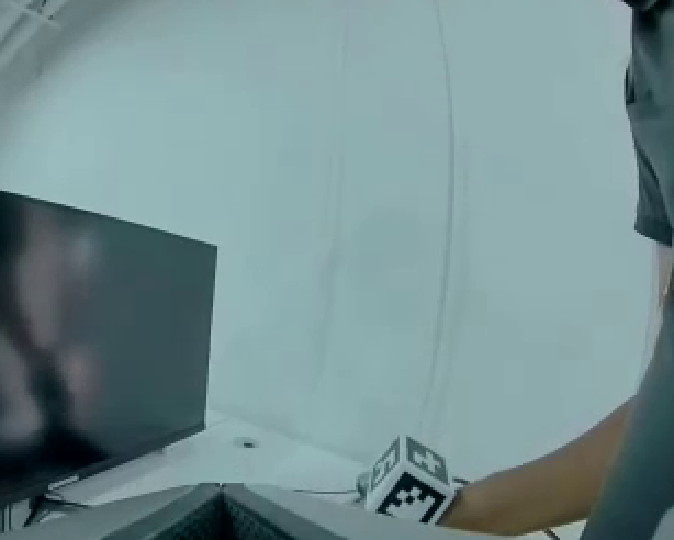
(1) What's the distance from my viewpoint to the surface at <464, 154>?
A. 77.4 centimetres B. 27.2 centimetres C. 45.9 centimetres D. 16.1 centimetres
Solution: A
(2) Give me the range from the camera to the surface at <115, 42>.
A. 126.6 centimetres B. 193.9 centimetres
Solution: A
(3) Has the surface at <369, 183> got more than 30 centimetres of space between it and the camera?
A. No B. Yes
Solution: B
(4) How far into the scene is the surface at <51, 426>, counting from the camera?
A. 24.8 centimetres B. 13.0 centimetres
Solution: A
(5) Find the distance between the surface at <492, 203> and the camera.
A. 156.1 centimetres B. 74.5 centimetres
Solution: B
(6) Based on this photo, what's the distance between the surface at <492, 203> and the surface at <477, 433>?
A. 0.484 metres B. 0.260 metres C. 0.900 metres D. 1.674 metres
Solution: A
